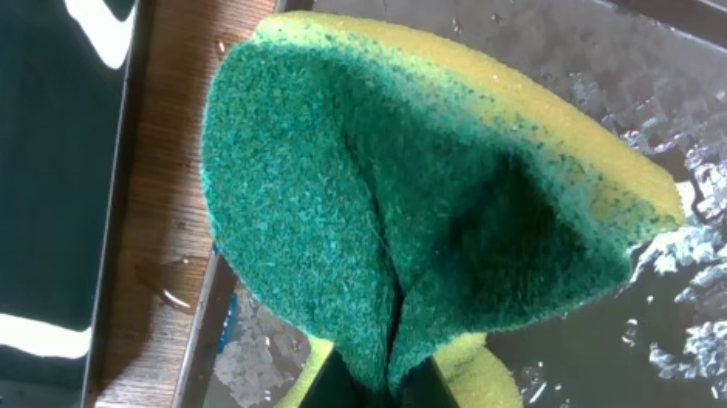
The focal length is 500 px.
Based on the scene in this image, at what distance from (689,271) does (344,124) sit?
241 millimetres

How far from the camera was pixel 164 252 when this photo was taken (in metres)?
0.228

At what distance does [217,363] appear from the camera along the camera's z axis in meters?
0.243

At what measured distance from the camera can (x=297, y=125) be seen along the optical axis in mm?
94

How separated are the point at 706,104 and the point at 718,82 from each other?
1.1cm

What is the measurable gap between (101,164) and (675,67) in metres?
0.260

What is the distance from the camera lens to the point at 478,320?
84mm

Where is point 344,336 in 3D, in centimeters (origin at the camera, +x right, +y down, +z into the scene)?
(-0.3, 2.2, 8.6)

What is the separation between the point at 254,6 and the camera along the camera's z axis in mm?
206

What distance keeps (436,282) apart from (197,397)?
0.199 metres

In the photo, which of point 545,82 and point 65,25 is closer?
point 65,25

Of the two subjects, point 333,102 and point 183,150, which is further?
point 183,150

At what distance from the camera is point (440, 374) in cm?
7.8

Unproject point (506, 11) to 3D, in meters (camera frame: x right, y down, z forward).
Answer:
(0.062, -0.084, 0.213)

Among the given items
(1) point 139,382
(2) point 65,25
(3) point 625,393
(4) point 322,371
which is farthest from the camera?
(3) point 625,393

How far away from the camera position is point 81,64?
0.666 ft

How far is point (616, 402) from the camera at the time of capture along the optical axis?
27.0 cm

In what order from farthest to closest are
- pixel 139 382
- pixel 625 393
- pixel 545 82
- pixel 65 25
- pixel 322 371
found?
pixel 625 393
pixel 139 382
pixel 545 82
pixel 65 25
pixel 322 371

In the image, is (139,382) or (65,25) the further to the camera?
(139,382)

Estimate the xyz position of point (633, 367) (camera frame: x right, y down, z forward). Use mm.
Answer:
(145, 88, 265)

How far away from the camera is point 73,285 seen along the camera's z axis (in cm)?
22.6

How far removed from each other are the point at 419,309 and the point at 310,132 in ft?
0.124

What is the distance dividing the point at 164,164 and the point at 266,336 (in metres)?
0.092
